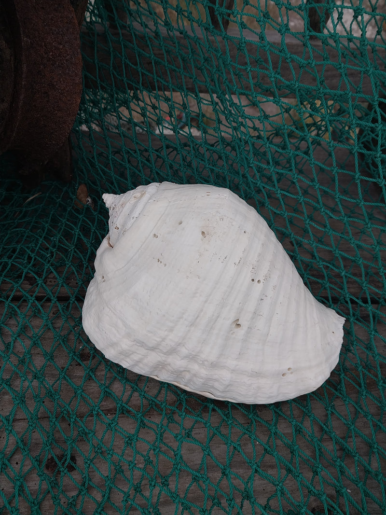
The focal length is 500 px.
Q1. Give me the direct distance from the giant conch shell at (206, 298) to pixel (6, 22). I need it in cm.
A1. 26.0 cm.

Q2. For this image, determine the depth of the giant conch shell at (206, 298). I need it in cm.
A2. 35.1 cm.

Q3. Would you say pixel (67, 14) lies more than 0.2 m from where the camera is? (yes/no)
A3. Yes.

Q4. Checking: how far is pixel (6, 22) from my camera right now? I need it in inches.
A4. 15.1 in.

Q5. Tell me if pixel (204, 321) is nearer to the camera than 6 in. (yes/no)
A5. No.

